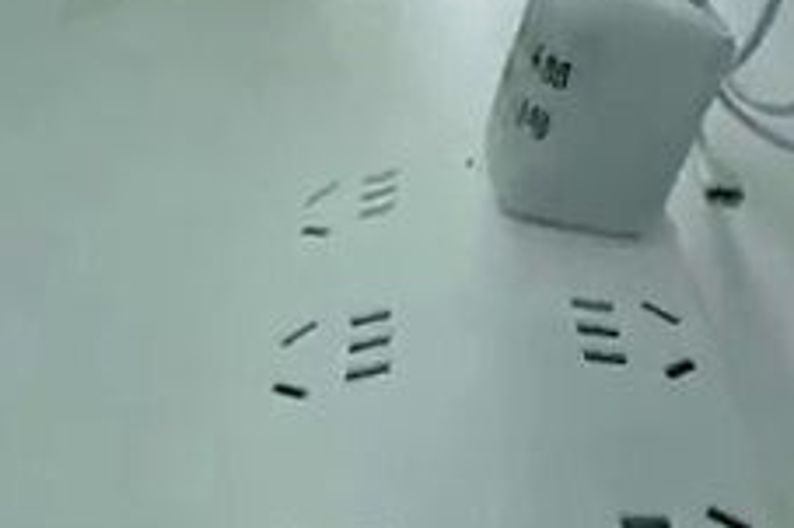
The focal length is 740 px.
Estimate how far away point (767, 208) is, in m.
0.206
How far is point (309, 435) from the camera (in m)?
0.115
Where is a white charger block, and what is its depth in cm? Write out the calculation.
Position in the image: (613, 75)
Edges: (504, 65), (695, 134)
Size in the image = √((695 − 504)² + (134 − 65)²) = 203 px
Real size ≈ 3.9 cm
Depth = focal length × real size / size in the image = 740 × 3.9 / 203 = 14.2 cm
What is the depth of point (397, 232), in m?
0.154
